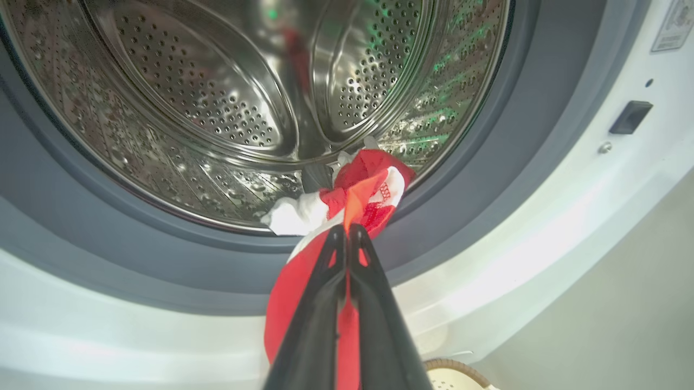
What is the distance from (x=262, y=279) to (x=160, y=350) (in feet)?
0.340

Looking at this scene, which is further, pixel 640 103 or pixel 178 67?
pixel 178 67

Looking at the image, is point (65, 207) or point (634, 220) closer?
point (65, 207)

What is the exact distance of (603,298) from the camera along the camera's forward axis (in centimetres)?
28.8

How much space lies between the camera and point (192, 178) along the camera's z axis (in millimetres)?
417

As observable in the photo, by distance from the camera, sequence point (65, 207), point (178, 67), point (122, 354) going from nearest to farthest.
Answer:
1. point (65, 207)
2. point (122, 354)
3. point (178, 67)

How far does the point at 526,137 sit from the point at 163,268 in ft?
0.853

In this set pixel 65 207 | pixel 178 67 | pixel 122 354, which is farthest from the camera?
pixel 178 67

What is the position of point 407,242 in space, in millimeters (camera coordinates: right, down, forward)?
(55, 31, 238)

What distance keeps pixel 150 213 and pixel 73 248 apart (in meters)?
0.068

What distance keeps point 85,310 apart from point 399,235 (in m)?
0.238

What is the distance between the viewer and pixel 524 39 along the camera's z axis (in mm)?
172

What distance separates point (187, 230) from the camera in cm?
21.2

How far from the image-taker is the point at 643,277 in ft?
0.830

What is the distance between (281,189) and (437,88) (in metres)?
0.328

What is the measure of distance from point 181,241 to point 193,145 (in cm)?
32.7

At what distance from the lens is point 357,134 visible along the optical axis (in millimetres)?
552

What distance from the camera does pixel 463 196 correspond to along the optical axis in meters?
0.226

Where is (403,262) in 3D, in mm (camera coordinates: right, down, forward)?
(49, 47, 228)

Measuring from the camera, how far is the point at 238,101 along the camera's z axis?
466mm

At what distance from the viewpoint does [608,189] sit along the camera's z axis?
0.666 feet

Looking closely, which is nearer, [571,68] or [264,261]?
[571,68]

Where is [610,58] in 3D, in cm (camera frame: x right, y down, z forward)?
(13.9, -7.9, 13.1)
